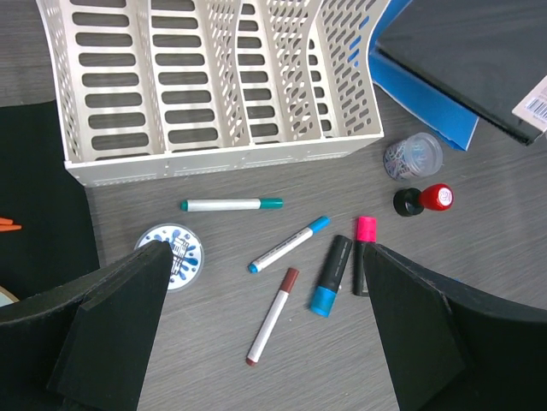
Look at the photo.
Laterally, the small red-capped bottle lies away from the gripper tips by 20 cm to the right.
The side-to-side move that centers the gripper on the white file rack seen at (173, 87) is 11 cm to the left.
The camera's distance to the dark notebook seen at (477, 50) comes out to 41 cm.
